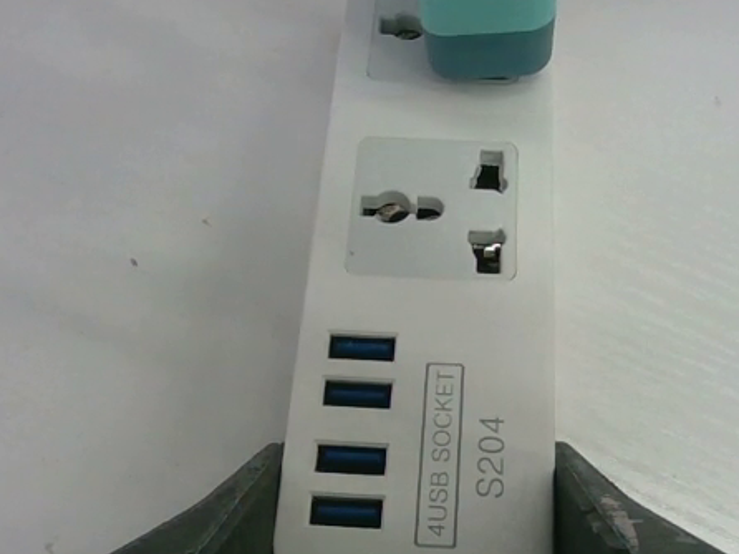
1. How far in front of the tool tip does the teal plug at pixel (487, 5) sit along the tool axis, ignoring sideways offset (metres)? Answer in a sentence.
Looking down the gripper's axis, the fingertips are behind the teal plug at pixel (487, 5) by 0.065 metres.
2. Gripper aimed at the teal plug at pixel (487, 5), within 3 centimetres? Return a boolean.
false
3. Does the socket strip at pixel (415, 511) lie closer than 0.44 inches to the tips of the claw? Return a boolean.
false
